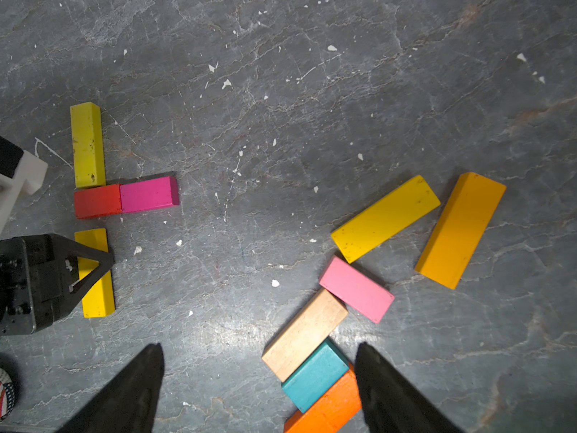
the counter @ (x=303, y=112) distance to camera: 249mm
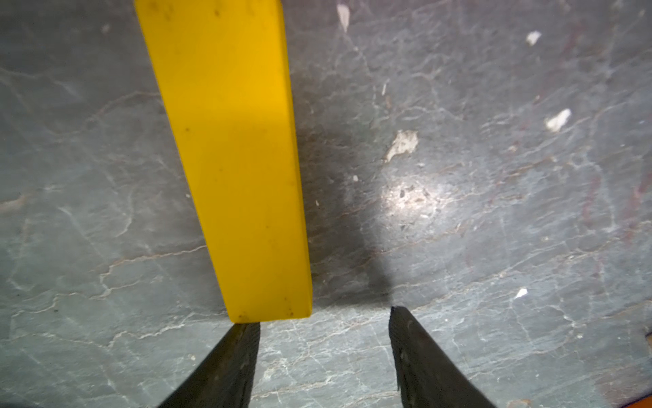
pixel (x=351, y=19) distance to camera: 62mm
